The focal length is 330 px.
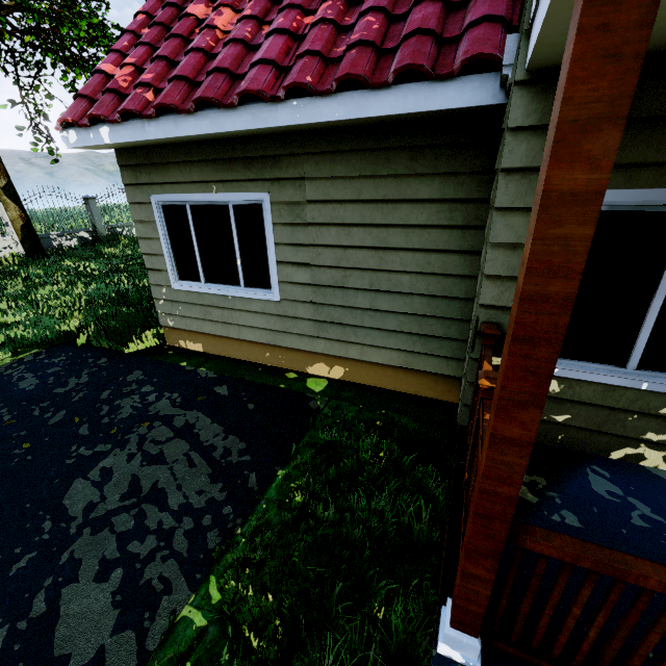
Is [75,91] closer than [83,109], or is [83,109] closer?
[83,109]

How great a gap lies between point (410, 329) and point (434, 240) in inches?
42.1

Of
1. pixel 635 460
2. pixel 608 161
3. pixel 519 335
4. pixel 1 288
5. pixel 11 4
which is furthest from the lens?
pixel 11 4

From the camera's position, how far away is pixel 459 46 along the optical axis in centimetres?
261

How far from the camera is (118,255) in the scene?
12.1 meters

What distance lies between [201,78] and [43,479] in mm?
4471

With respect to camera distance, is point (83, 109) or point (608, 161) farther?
point (83, 109)

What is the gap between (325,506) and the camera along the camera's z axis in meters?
2.81

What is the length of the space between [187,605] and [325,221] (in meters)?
3.69

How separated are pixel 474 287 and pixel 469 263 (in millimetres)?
264

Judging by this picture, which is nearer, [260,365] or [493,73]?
[493,73]

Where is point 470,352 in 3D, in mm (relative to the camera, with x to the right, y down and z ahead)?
(1222, 171, 2951)

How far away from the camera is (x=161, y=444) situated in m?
3.65

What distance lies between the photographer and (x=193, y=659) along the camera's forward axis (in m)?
1.99

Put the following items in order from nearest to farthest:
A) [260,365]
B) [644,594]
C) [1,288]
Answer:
[644,594] < [260,365] < [1,288]

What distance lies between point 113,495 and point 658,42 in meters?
4.90

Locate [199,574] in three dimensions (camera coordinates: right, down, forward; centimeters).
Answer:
(-98, 177, 244)

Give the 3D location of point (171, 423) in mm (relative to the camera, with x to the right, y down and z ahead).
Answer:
(-1930, 1073, 3971)

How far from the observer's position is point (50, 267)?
422 inches

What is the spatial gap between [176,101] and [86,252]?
12676 mm

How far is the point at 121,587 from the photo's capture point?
2383 mm

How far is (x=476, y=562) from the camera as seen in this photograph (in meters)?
1.40

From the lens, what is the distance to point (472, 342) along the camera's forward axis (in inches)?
114
